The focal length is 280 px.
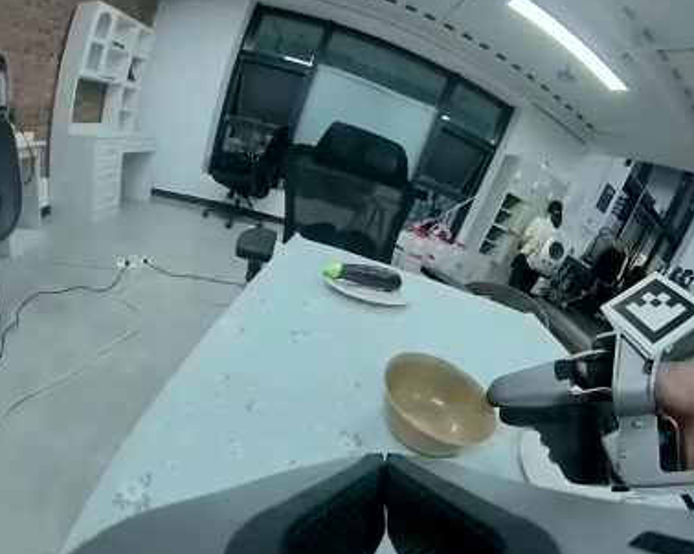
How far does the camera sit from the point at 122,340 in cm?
111.6

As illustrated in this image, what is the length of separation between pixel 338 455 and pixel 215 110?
12.554 feet

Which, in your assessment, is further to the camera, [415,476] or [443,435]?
[443,435]

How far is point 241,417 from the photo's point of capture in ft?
0.662

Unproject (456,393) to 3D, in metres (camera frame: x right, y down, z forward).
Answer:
(0.115, 0.123, 0.262)

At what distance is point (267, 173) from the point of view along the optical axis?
116.28 inches

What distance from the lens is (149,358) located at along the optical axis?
1.089 metres

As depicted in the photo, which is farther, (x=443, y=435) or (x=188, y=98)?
(x=188, y=98)

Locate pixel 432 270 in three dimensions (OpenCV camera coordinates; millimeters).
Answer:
(277, -25, 881)

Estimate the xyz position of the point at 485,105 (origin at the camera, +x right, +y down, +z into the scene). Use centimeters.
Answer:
(179.3, -239.7, 325.7)

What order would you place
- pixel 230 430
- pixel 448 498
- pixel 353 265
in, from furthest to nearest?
1. pixel 353 265
2. pixel 230 430
3. pixel 448 498

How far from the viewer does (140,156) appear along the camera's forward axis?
2783 mm

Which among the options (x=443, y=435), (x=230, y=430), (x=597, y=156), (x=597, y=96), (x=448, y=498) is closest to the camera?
(x=448, y=498)

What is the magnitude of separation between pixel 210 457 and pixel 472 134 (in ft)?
13.897

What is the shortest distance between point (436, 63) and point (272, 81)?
2.025 m

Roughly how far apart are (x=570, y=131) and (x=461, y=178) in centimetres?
171.7

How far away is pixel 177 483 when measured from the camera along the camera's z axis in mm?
136

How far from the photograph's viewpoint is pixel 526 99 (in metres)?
2.883

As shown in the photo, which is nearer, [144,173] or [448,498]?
[448,498]

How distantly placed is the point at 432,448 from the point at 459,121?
4.121 m

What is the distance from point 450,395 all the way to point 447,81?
4140 mm

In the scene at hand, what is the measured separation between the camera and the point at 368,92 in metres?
3.232

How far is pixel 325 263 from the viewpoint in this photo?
56.4cm
